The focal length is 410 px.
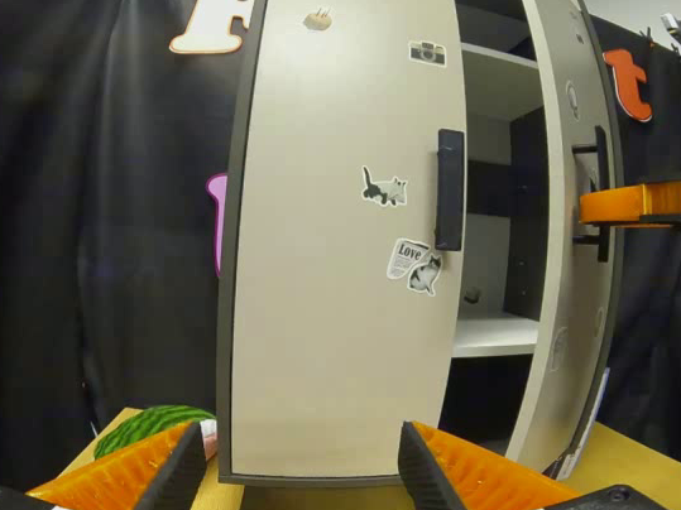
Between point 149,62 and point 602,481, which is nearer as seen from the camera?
point 602,481

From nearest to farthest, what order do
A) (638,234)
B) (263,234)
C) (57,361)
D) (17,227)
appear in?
(263,234) < (17,227) < (57,361) < (638,234)

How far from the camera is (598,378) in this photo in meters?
0.458

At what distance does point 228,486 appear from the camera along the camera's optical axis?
0.537m

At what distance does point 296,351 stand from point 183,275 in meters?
0.452

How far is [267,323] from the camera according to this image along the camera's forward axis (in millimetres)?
398

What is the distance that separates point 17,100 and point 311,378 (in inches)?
25.14

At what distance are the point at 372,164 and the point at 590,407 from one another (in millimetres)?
485

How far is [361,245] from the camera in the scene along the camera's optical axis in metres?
0.411

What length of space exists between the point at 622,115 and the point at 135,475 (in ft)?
3.939

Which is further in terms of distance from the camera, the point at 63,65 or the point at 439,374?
the point at 63,65

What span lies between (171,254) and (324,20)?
0.573m

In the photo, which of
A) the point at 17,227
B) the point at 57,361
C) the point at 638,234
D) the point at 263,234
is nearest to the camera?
the point at 263,234

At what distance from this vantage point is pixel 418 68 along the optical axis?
16.38 inches

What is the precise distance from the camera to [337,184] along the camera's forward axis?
0.404 m

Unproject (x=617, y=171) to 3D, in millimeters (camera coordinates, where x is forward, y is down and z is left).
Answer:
(448, -127, -382)

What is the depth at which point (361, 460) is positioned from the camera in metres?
0.433

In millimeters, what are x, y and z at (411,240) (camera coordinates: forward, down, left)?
(419, -17, -75)

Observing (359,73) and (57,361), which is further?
(57,361)

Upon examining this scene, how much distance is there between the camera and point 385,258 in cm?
41.6

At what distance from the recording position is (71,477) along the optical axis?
8.0 cm

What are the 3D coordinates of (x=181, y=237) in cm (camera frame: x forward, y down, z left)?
(75.5, -3.8, 31.4)

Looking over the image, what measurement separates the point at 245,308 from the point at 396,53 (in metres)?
0.364
